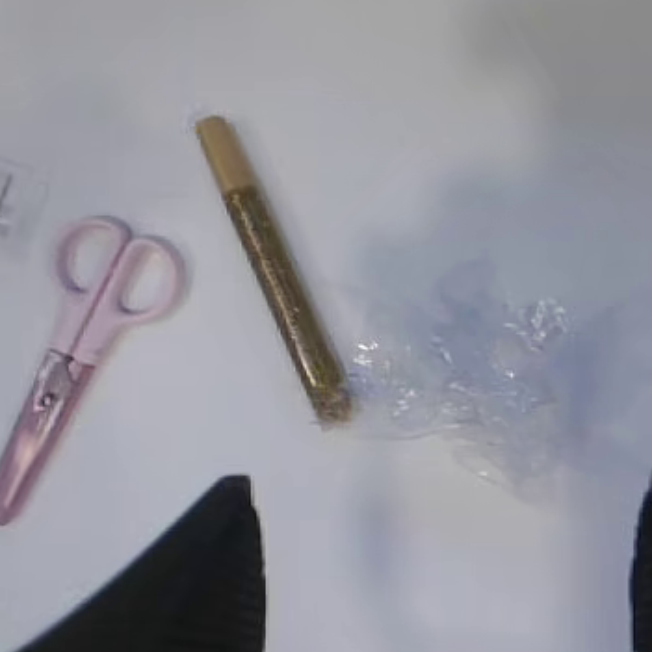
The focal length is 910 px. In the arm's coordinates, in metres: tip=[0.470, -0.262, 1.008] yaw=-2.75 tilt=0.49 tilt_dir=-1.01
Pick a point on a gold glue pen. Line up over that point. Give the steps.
Gold glue pen: pixel (305, 337)
Going straight down, the gripper lands at: (485, 407)
Error right in the image ≈ -0.067 m
Error up in the image ≈ 0.027 m
Image right, in the arm's axes = (cos(yaw), sin(yaw)) = (cos(-2.75), sin(-2.75)) = (-0.924, -0.382)
Image up, in the arm's axes = (-sin(yaw), cos(yaw)) = (0.382, -0.924)
Move = error right * image right + error up * image up = -0.067 * (-0.924, -0.382) + 0.027 * (0.382, -0.924) = (0.072, 0.001) m
Goal = tip + move = (0.470, -0.262) + (0.072, 0.001) = (0.542, -0.261) m
Distance to move = sqrt(0.072^2 + 0.001^2) = 0.072 m
Already lined up (within 0.02 m)? 0.072 >= 0.02, so no
